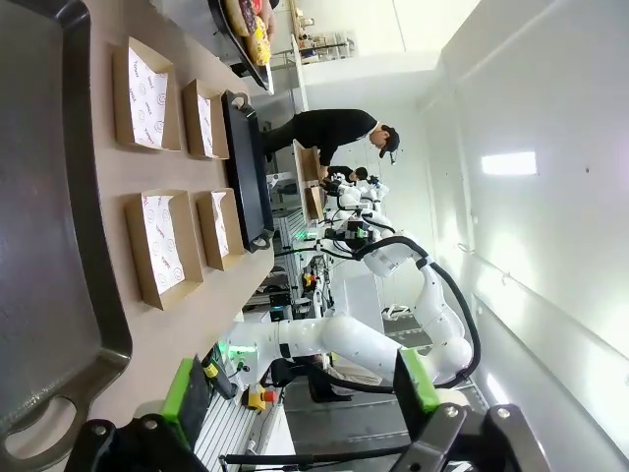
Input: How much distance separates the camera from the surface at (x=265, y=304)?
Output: 2.71 metres
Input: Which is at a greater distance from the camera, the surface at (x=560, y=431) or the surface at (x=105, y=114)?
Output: the surface at (x=560, y=431)
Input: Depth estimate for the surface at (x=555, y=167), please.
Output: 2.06 metres
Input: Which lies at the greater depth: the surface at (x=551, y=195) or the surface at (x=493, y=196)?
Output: the surface at (x=493, y=196)
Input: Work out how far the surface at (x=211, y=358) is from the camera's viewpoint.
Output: 0.83 metres
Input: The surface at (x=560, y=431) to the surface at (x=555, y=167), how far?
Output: 1.99 metres
